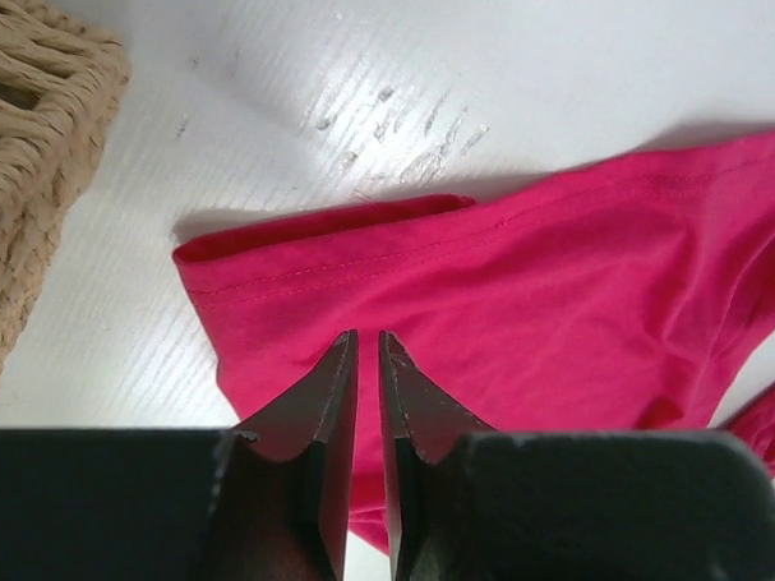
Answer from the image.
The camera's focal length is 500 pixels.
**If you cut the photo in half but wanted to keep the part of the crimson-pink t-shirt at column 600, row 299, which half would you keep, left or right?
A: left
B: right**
B: right

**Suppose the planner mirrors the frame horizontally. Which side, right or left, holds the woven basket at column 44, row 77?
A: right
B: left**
A: right

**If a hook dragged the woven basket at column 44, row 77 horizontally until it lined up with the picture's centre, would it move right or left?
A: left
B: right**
B: right

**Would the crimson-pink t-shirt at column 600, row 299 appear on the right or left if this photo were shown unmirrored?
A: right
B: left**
A: right

